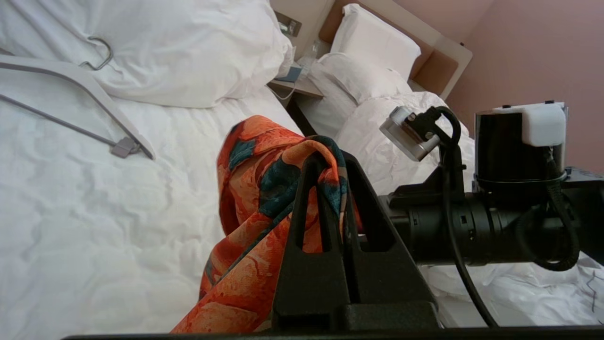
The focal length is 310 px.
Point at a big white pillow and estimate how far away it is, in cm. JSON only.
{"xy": [189, 52], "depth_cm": 80.1}
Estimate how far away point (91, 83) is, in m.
0.66
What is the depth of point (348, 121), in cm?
135.1
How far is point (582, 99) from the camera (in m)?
2.09
